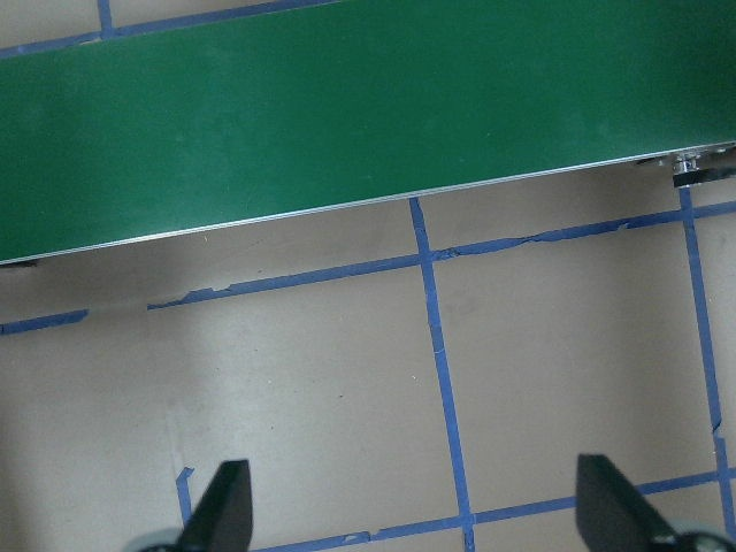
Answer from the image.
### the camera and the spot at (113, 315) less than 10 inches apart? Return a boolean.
false

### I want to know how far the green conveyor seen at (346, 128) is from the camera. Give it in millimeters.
403 millimeters

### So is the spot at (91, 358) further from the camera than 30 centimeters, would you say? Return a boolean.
true

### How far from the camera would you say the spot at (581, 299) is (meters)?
0.481 meters

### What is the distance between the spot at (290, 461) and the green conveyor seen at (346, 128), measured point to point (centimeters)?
29.6 centimeters

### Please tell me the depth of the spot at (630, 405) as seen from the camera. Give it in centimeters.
48.5 centimeters

